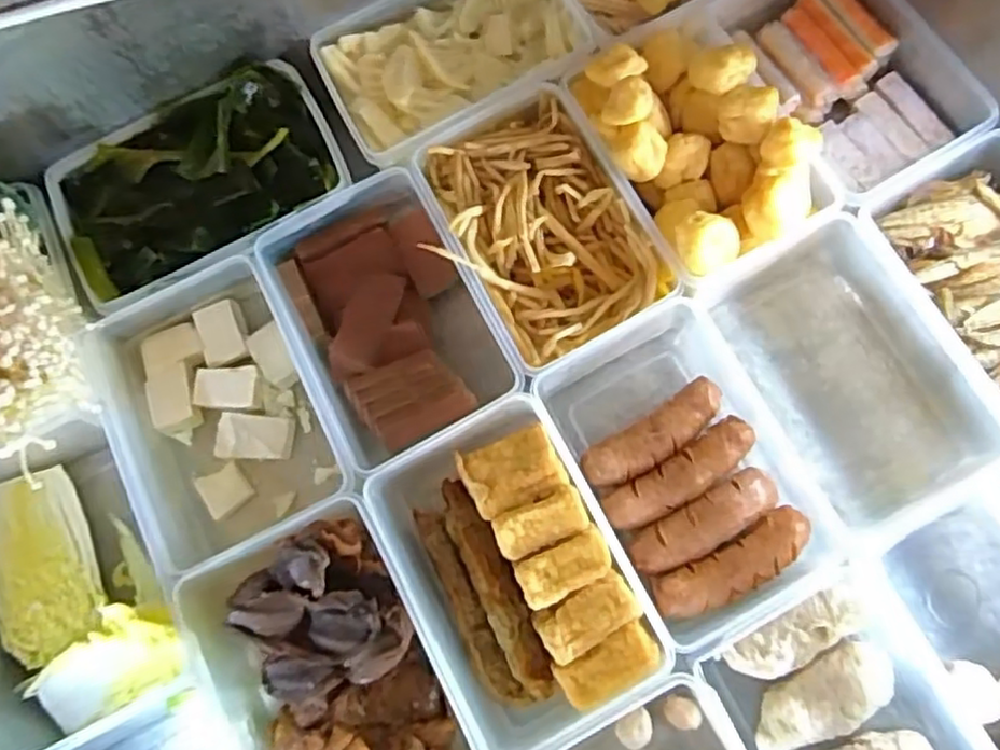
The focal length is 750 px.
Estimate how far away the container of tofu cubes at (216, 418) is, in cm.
51.4
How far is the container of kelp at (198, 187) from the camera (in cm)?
54.4
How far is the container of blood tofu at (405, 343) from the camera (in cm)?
51.8
